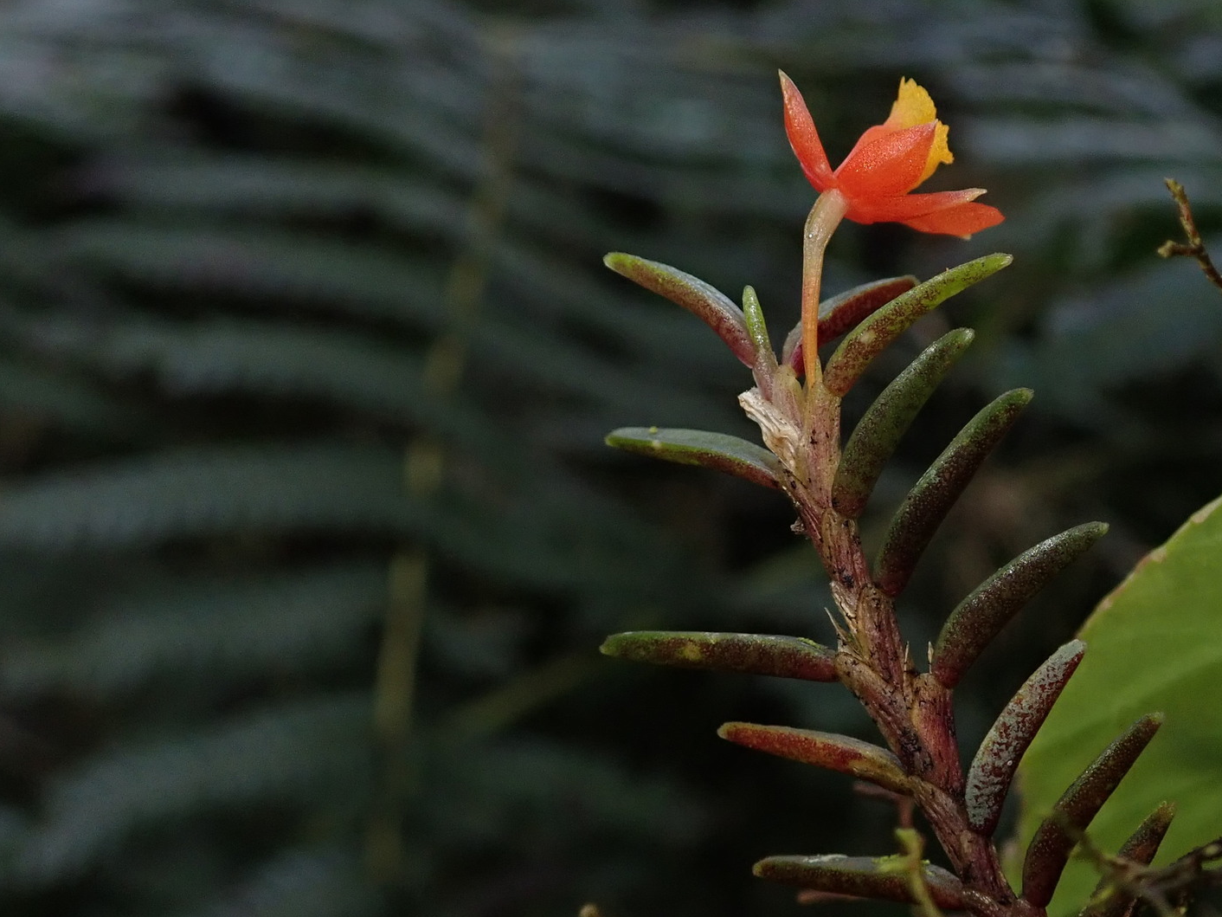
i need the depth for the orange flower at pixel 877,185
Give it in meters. 0.110 m
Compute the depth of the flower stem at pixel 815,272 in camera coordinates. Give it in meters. 0.108 m
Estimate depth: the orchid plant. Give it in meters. 0.105 m
